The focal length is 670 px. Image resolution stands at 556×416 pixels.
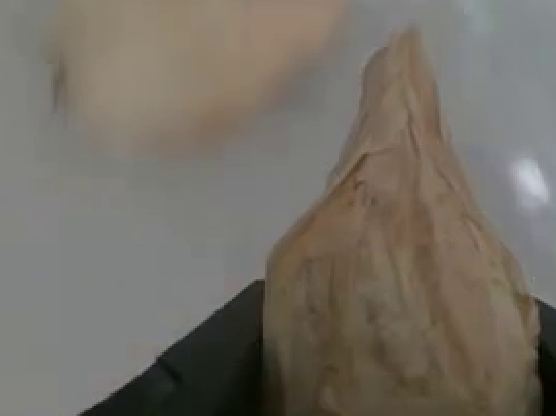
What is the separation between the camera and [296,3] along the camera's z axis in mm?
149

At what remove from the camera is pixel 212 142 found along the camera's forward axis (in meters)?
0.170

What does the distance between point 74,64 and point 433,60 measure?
0.087m

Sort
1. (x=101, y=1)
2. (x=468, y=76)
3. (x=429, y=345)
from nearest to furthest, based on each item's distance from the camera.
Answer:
1. (x=429, y=345)
2. (x=101, y=1)
3. (x=468, y=76)

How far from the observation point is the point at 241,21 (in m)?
0.138

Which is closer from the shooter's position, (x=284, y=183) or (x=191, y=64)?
(x=191, y=64)

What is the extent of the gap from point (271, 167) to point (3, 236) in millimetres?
72

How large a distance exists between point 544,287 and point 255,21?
0.115m

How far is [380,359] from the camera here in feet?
0.236

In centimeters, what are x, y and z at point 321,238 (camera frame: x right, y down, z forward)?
(0.5, 0.4, 8.0)

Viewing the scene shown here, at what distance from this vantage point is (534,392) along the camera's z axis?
0.251 ft

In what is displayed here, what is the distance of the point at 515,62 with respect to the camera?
0.165 metres

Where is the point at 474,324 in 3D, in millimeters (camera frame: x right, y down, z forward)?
(22, 13, 72)

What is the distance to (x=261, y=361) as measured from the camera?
0.265 ft

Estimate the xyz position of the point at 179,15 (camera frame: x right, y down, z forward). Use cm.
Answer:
(-1.8, -3.7, 12.7)

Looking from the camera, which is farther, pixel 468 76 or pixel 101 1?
pixel 468 76

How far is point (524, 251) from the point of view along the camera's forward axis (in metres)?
0.186

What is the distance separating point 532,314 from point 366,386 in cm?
2.3

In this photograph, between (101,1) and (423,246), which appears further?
(101,1)

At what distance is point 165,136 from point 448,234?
0.239 feet

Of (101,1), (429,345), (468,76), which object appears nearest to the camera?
(429,345)

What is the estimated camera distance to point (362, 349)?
0.072m
